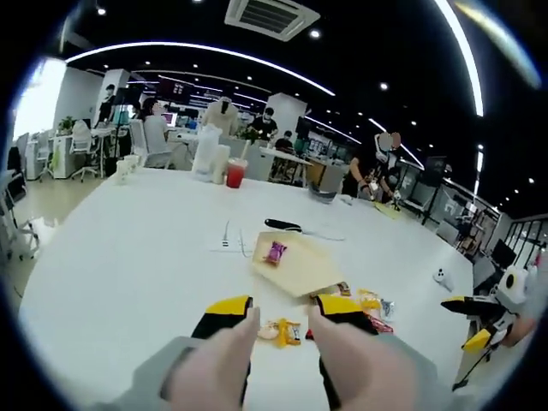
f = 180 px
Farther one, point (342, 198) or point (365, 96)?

point (365, 96)

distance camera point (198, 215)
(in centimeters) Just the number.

48.7

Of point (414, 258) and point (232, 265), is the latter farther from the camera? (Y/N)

N

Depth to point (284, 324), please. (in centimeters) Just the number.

24.0

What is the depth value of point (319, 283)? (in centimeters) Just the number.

34.2

